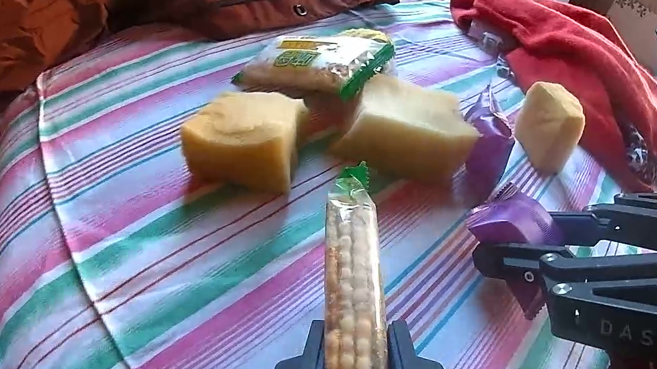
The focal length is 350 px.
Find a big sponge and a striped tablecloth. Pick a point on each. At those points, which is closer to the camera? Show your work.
Big sponge: at (406, 130), depth ≈ 18.9 cm
Striped tablecloth: at (138, 273), depth ≈ 13.8 cm
Depths: 13.8 < 18.9
Closer to the camera: striped tablecloth
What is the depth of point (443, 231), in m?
0.198
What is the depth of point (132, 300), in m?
0.131
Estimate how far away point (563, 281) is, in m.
0.119
